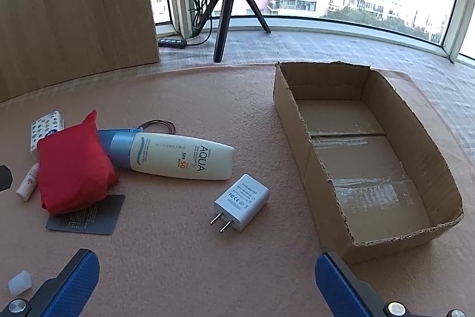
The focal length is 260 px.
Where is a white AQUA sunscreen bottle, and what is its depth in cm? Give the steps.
Location: (162, 154)
Opposite edges: (108, 149), (232, 161)
Size in the image = √((232 - 108)² + (161 - 149)²) = 125 px
True size ≈ 14.5 cm
Distance = focal length × true size / size in the image = 260 × 14.5 / 125 = 30.2 cm
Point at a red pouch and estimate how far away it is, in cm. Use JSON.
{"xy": [76, 175], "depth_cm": 25.9}
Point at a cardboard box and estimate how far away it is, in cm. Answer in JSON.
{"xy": [379, 184], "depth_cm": 26.1}
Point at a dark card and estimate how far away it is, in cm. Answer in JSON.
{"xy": [99, 218], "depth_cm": 26.9}
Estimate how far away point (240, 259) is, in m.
0.233
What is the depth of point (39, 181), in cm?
27.2
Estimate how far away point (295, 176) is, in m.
0.284
